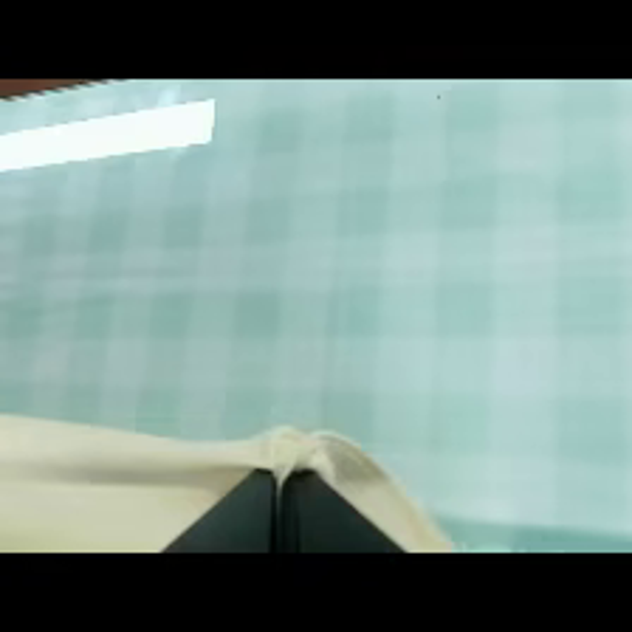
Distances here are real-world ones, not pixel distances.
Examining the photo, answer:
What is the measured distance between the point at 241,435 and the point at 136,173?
27.0 cm

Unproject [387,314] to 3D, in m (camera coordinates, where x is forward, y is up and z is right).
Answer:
(0.481, 0.027, 0.084)

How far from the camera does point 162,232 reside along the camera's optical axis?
0.570 meters

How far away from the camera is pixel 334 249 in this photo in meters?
0.511

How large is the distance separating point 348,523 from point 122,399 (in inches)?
16.71

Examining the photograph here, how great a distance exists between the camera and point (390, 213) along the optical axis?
0.503m

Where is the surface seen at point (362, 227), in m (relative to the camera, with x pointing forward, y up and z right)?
(0.508, 0.098, 0.069)

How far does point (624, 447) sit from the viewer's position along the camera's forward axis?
1.318 ft

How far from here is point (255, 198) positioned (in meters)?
0.547

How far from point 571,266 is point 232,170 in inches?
11.20

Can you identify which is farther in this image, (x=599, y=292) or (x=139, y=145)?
(x=139, y=145)

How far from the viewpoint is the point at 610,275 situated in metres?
0.429

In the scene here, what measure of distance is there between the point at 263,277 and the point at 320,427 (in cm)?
13.1

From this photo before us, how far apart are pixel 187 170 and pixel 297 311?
17.7 centimetres

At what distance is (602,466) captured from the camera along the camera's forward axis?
40.3cm

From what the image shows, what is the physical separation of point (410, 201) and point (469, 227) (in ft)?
0.168

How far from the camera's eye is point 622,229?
1.418 ft

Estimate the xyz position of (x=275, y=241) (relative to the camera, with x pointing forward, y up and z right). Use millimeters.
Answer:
(531, 90, 1)

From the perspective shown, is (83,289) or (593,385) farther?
(83,289)

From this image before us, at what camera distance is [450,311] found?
0.465 m

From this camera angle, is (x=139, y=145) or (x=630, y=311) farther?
(x=139, y=145)
